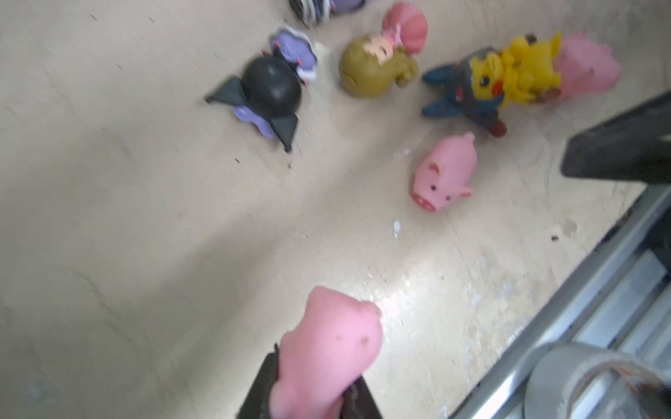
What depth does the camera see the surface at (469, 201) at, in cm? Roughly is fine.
Looks like 21 cm.
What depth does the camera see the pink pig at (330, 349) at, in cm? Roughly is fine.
Looks like 7 cm.
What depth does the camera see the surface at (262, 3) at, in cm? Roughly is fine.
Looks like 19 cm.
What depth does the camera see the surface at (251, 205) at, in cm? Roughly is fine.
Looks like 17 cm.
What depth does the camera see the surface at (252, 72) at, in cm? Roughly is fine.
Looks like 15 cm.
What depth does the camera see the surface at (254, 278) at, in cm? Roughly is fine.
Looks like 17 cm.
